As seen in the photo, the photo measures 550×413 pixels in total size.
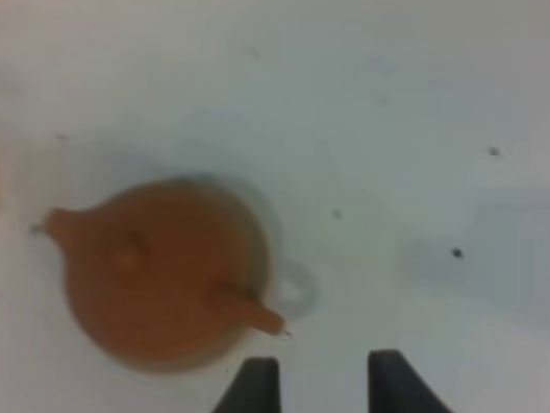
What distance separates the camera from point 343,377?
32.9 centimetres

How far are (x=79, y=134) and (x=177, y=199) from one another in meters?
0.101

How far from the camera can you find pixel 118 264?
0.294 m

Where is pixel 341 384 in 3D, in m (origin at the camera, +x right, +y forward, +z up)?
(0.034, 0.328, -0.093)

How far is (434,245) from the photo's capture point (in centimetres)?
33.9

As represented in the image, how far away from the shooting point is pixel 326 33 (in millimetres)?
377

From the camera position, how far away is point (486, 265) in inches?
13.09

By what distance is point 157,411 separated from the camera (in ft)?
1.104

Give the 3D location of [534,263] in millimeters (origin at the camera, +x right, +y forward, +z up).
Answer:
(136, 330, -30)

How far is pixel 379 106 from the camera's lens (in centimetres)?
36.2

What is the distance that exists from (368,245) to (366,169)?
0.043 m

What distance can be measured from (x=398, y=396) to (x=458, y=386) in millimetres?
240

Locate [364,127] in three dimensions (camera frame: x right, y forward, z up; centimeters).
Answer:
(5.1, 36.0, 4.5)

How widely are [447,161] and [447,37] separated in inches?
2.94

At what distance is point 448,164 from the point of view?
348 mm

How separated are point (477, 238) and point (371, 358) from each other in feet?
0.280

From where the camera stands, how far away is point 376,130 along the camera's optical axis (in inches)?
14.11

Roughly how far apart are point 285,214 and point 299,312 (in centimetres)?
5.5
